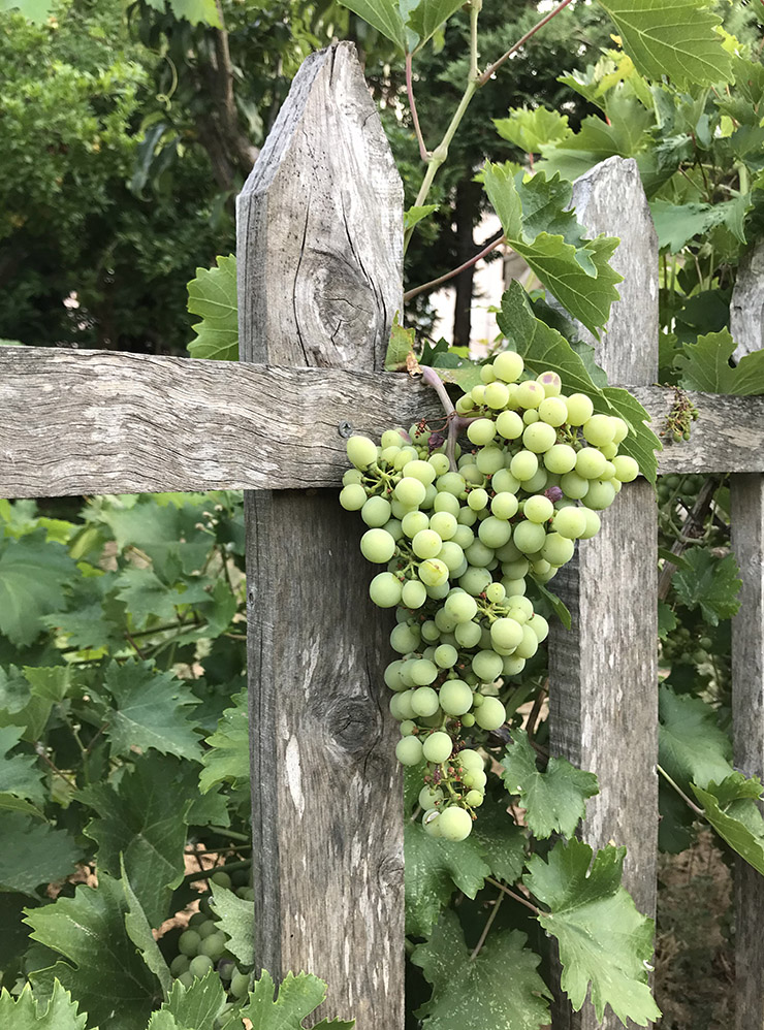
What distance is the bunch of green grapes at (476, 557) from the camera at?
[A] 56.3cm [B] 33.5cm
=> A
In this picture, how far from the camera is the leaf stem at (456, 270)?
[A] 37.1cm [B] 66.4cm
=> B
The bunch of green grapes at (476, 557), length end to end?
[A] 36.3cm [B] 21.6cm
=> B
